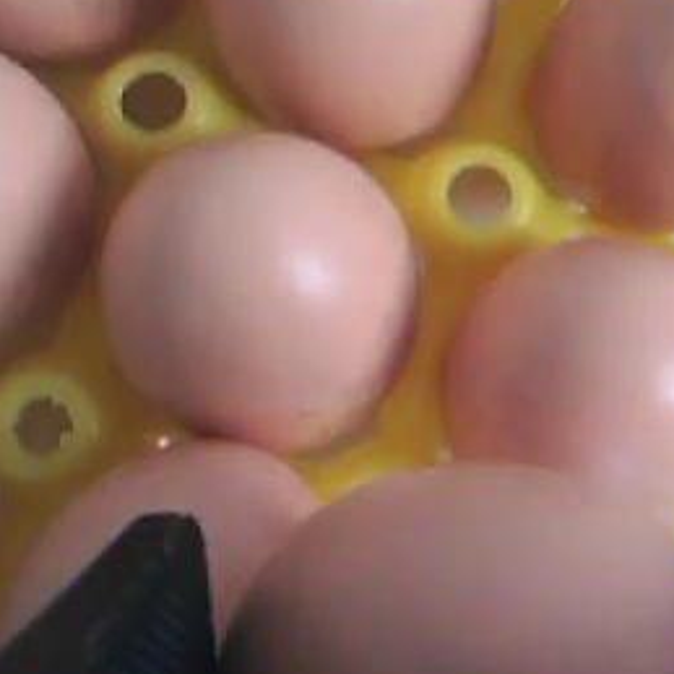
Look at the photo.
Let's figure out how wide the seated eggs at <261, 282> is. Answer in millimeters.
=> 42
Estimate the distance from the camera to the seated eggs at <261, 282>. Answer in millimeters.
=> 157
